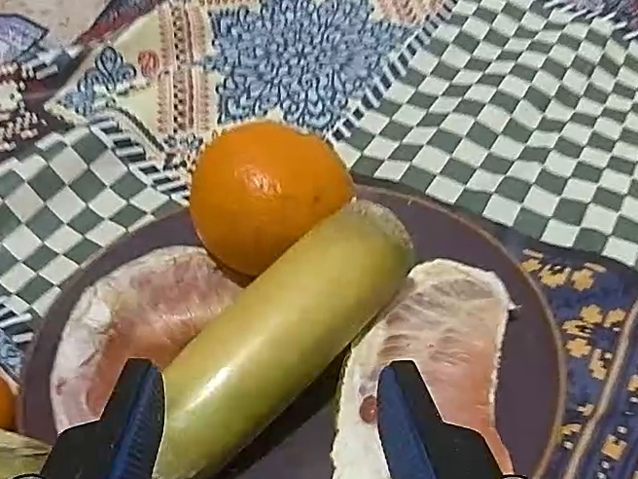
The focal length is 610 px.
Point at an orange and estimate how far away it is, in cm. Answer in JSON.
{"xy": [264, 182], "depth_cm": 22.4}
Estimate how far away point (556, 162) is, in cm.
27.2
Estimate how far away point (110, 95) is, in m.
0.35
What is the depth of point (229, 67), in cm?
34.3
